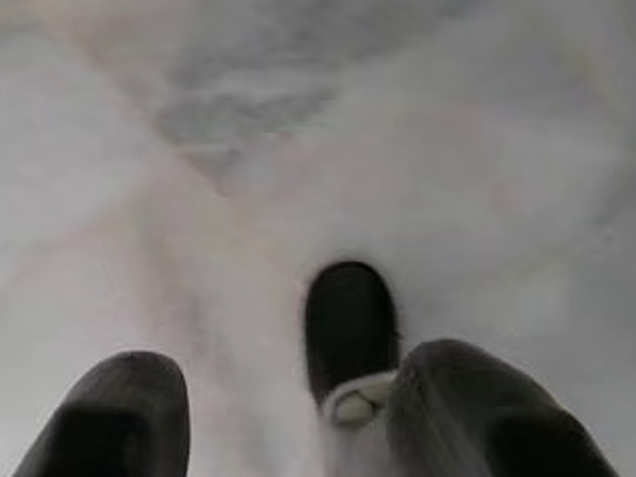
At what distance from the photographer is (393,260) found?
0.647 meters

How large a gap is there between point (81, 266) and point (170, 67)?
0.569 ft

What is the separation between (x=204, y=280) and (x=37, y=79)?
0.689 ft

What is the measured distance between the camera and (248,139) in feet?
2.132

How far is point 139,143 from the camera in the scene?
653mm

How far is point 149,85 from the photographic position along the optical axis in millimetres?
652

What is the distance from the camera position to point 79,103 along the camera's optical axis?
0.654 meters

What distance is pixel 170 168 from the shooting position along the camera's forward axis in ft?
2.139

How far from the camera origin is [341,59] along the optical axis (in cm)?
64.7

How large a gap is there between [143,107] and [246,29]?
10.0cm

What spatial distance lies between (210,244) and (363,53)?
0.613 ft

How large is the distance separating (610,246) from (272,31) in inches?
11.93

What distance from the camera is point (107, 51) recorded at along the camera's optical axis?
0.653 m

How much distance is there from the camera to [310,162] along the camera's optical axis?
64.8 cm

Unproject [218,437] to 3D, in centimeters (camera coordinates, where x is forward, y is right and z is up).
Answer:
(65.3, -8.1, -16.3)

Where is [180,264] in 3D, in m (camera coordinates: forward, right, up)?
(0.652, -0.111, -0.022)

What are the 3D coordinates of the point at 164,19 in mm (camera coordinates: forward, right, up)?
(652, -121, 170)
